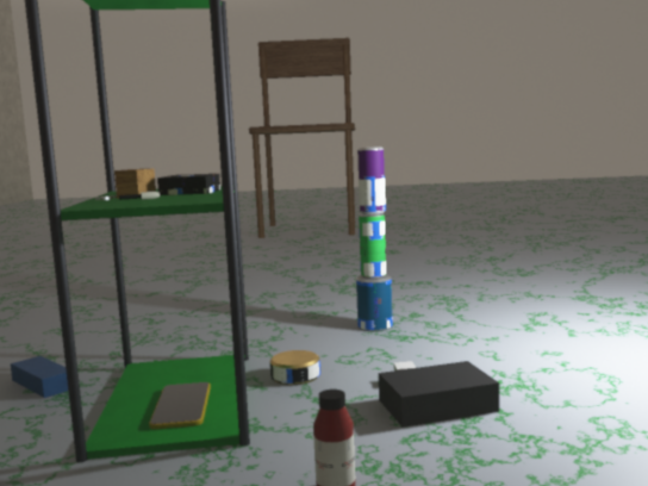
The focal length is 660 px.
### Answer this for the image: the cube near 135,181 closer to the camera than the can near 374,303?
Yes

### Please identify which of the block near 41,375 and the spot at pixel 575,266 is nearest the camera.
The block near 41,375

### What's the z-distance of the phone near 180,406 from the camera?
38.1 inches

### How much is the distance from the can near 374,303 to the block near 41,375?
24.9 inches

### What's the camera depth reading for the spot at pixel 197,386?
41.2 inches

